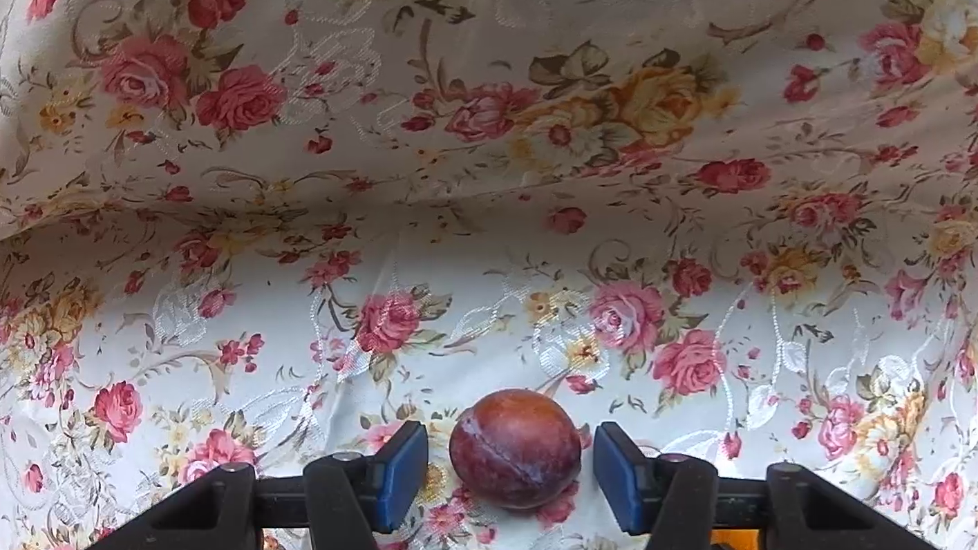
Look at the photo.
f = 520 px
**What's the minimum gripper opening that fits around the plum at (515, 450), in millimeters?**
36 millimeters

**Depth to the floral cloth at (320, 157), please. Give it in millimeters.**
153 millimeters

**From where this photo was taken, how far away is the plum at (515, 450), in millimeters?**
141 millimeters

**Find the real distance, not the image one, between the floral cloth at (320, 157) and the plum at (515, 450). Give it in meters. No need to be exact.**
0.11 meters

